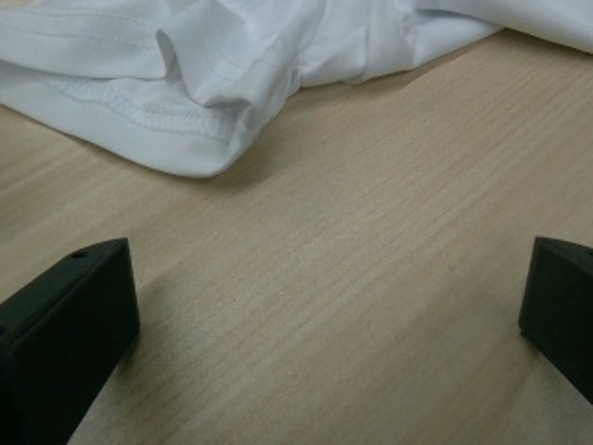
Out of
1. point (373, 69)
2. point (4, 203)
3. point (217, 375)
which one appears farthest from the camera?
point (373, 69)

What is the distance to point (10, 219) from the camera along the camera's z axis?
113 millimetres

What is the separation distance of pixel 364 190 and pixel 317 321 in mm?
42

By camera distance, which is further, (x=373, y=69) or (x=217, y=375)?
(x=373, y=69)

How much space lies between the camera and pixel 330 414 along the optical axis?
0.091 m

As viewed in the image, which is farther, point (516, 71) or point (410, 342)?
point (516, 71)

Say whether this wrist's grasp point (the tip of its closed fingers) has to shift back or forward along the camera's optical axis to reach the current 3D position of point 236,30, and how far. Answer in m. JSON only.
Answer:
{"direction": "forward", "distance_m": 0.027}

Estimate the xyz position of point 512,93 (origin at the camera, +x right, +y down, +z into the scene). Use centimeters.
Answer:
(7.4, -4.4, 13.8)

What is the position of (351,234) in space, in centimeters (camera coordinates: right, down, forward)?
(1.5, 0.3, 11.2)

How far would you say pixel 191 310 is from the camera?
3.99 inches

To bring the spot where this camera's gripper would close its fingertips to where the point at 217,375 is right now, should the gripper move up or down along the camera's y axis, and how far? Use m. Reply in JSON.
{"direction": "down", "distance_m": 0.028}

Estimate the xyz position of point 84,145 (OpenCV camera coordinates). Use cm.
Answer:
(-6.7, -2.4, 12.6)

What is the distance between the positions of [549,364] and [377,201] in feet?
0.193

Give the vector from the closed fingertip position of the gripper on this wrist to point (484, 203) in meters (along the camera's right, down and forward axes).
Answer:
(0.045, -0.013, 0.004)

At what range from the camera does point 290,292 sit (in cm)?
10.4

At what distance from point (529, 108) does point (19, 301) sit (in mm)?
150

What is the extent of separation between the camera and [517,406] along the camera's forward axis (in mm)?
92

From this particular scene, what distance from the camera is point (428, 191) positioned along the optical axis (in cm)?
11.9

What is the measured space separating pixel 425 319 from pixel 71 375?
0.255ft

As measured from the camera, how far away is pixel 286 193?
11.8 cm

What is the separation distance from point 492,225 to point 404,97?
2.06 inches

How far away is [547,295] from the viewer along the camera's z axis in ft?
0.255

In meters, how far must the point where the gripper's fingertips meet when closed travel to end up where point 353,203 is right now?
0.015

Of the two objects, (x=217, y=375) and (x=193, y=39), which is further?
(x=193, y=39)

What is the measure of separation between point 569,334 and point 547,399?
2.9cm

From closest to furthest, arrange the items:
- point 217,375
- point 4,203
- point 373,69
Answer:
point 217,375, point 4,203, point 373,69

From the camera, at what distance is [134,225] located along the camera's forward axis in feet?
0.369
